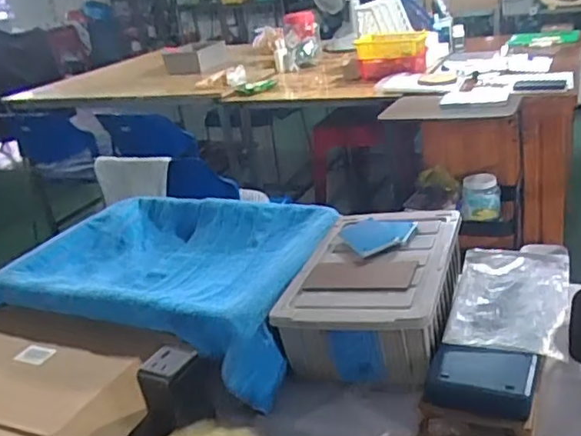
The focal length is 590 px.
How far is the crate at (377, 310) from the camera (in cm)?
84.6
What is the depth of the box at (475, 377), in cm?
68.0
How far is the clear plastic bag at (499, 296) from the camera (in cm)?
79.8
